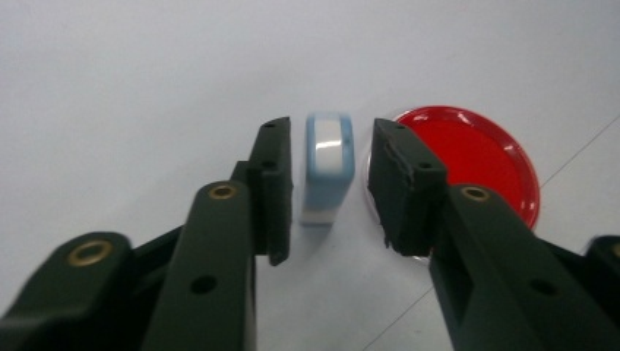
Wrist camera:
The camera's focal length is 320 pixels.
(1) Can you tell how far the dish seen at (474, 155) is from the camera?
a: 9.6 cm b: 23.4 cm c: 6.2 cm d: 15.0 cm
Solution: d: 15.0 cm
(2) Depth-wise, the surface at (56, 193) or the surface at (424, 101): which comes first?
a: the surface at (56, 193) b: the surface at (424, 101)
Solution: a: the surface at (56, 193)
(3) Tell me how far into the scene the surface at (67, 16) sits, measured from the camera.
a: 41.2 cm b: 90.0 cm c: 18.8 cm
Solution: c: 18.8 cm
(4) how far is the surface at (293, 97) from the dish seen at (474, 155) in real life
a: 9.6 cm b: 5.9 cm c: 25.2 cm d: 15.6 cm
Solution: a: 9.6 cm
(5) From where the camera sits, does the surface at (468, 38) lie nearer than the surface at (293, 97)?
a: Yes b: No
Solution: b: No
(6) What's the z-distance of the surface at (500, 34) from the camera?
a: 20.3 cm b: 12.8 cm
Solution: a: 20.3 cm
